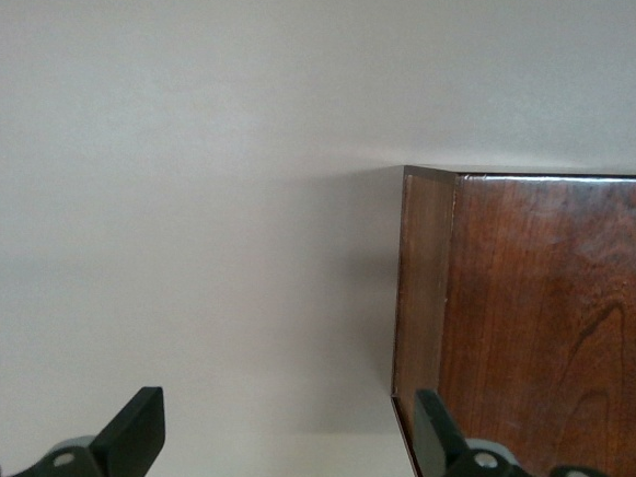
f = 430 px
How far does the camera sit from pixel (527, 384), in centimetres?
roughly 39.8 centimetres
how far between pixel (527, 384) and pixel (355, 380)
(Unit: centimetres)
roughly 28.1 centimetres
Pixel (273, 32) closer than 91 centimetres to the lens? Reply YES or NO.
YES
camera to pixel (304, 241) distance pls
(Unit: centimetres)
roughly 58.6 centimetres
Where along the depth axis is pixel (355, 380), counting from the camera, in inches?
roughly 24.7 inches
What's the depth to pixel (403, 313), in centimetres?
roughly 55.3 centimetres
